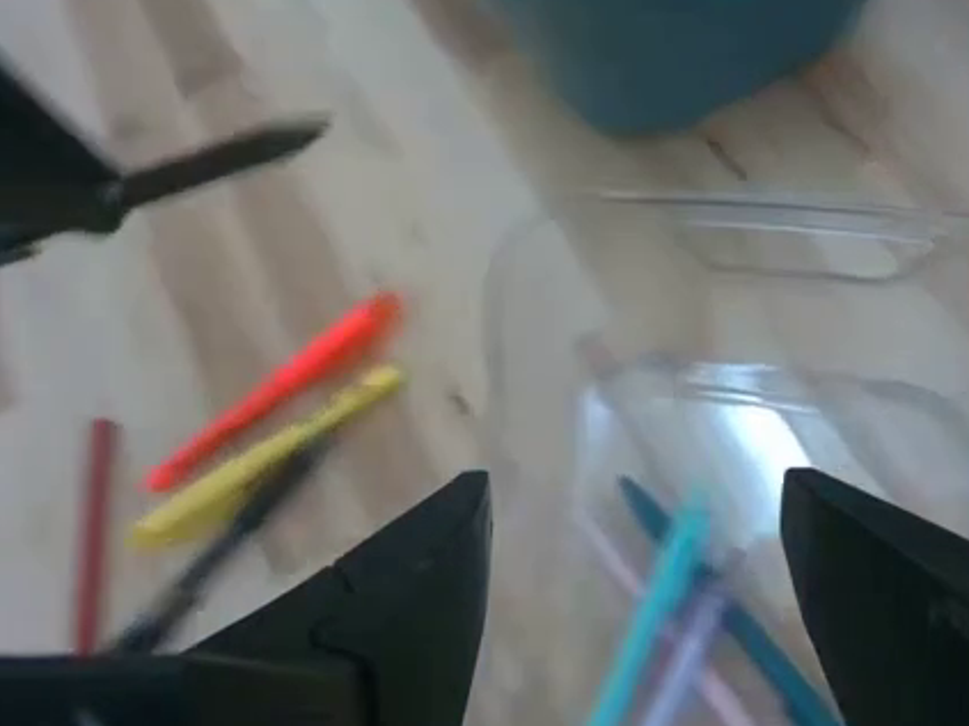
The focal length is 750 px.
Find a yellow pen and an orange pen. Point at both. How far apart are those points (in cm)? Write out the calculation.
Yellow pen: pixel (269, 461), depth: about 31.3 cm
Orange pen: pixel (278, 388), depth: about 32.3 cm
Offset across the image: about 3.1 cm
Depth offset = 32.3 - 31.3 = 1.0 cm
Straight-line distance = sqrt(offset across the image^2 + depth offset^2) = sqrt(3.1^2 + 1.0^2) = 3.3 cm
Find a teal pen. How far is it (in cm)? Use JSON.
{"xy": [649, 605], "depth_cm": 25.4}
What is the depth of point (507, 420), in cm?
30.7
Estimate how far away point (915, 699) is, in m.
0.073
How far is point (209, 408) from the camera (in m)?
0.334
